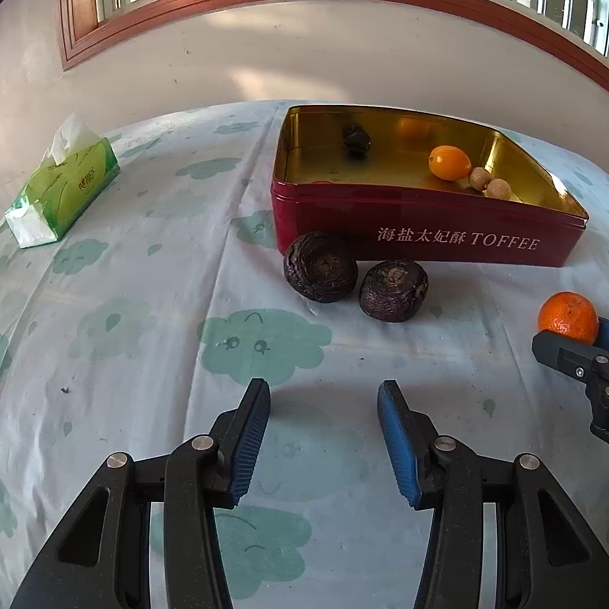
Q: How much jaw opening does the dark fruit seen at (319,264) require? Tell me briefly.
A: Approximately 3.8cm.
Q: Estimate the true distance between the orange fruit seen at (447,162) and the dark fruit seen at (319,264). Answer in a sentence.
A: It comes to 18.6cm.
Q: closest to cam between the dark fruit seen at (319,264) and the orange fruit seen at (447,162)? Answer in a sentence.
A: The dark fruit is nearer.
